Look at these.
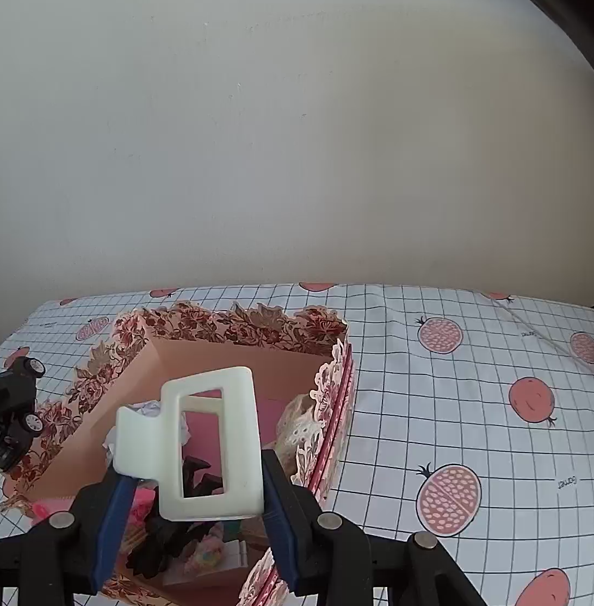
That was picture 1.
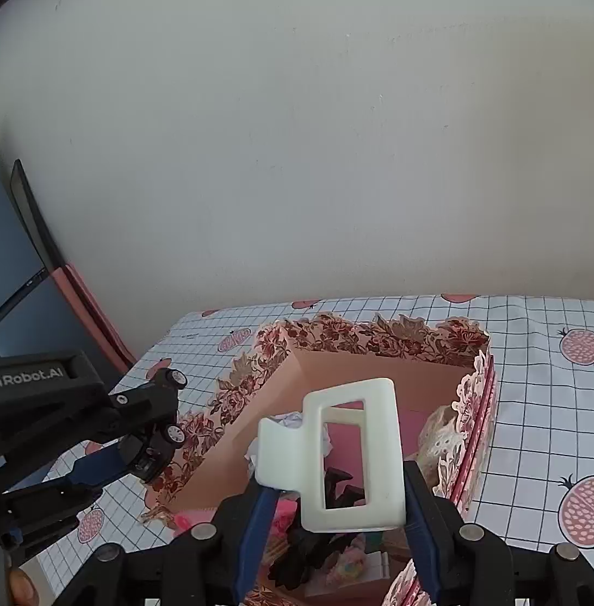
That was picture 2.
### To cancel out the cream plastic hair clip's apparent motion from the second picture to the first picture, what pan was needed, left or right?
left

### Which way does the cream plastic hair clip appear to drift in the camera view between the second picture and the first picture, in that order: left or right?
left

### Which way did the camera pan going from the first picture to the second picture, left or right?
left

